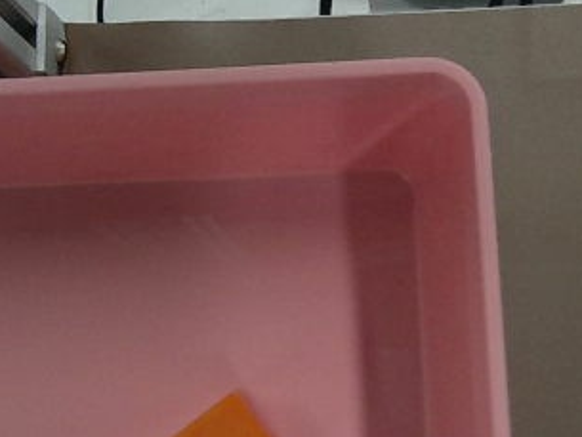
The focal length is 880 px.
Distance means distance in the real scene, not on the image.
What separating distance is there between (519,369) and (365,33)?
5.32 inches

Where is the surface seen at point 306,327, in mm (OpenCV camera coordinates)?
(5, 38, 318)

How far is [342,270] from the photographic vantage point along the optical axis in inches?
12.60

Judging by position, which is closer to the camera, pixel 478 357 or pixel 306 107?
pixel 478 357

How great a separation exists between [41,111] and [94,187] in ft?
0.283

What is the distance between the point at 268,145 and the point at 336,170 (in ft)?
0.138

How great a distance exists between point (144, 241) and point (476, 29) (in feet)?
0.485

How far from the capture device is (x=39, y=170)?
31.2 cm

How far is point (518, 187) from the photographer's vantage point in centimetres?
32.1

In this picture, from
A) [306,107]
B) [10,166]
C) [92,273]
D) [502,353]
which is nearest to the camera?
[502,353]

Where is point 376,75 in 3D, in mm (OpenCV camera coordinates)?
(22, -37, 225)

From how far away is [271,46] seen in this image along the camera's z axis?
1.096 ft

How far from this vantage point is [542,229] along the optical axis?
0.319 m

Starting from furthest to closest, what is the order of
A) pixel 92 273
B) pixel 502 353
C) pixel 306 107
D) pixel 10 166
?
pixel 92 273, pixel 10 166, pixel 306 107, pixel 502 353

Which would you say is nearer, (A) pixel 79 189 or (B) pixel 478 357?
(B) pixel 478 357

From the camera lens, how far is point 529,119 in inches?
12.77

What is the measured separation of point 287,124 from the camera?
0.266 metres

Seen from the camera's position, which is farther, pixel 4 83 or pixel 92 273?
pixel 92 273

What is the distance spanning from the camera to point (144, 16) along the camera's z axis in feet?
1.486

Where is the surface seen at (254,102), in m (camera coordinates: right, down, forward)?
(-0.010, -0.033, 0.245)

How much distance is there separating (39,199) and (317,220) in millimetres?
104

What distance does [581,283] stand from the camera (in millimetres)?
315

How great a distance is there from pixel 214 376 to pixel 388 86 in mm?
134
